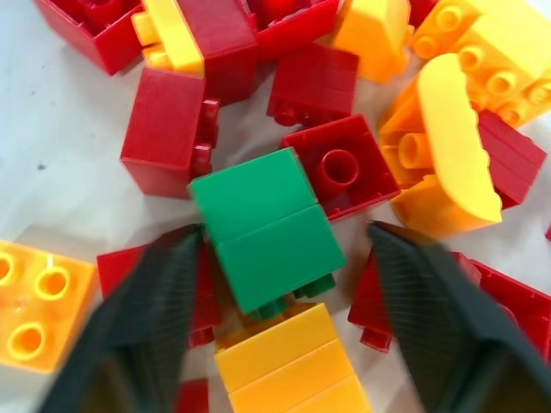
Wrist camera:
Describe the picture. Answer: Red, yellow-orange and green toy bricks lie scattered on a pale surface, with two blurry dark gripper fingers in the foreground.
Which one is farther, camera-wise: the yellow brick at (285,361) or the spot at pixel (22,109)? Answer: the spot at pixel (22,109)
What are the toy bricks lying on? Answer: The toy bricks are lying on a pale surface.
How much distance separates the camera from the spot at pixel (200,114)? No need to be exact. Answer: 96 millimetres
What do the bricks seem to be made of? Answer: Shiny plastic
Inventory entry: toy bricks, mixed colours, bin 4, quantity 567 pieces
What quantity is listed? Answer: 567 pieces
